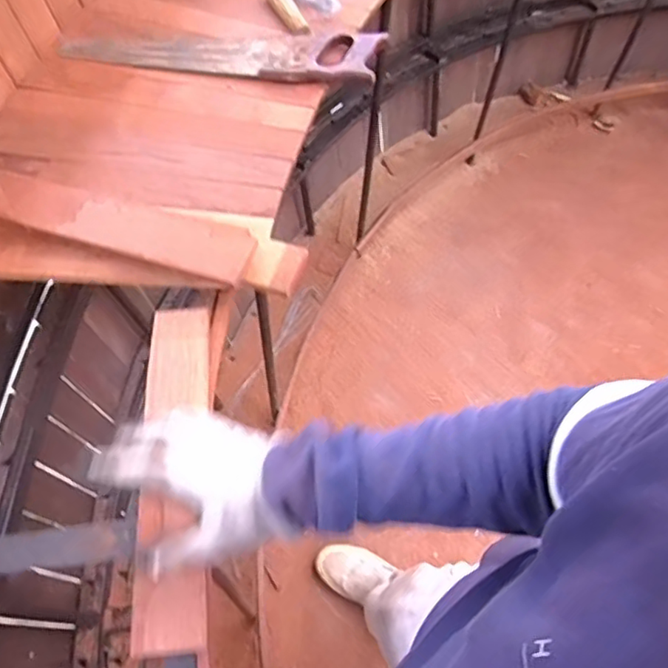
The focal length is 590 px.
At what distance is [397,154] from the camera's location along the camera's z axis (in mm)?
1950

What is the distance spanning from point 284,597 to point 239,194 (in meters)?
0.89

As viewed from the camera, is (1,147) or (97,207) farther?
(1,147)

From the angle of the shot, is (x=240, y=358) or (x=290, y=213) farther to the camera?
(x=290, y=213)

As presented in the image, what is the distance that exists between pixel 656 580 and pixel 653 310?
5.395ft

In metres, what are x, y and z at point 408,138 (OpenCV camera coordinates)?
(0.239, -0.630, 1.946)

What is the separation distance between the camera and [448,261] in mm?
1737

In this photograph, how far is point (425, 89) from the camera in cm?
184.7

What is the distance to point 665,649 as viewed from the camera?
19.0cm

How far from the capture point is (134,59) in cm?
86.6

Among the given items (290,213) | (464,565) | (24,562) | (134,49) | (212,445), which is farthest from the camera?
(290,213)

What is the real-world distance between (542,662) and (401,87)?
1704 millimetres

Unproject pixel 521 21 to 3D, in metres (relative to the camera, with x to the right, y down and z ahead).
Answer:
(0.591, -0.983, 1.926)

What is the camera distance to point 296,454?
419 millimetres

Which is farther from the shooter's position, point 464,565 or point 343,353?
point 343,353

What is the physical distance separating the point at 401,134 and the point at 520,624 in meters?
1.85

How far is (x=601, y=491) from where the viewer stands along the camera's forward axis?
0.25 metres

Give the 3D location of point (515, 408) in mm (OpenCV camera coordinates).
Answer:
(133, 55, 431)

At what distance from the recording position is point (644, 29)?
1.91m

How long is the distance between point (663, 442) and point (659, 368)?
1492 millimetres

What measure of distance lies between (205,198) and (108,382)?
0.54m

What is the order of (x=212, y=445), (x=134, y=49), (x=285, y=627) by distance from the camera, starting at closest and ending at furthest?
(x=212, y=445) < (x=134, y=49) < (x=285, y=627)

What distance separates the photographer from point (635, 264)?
173.9cm
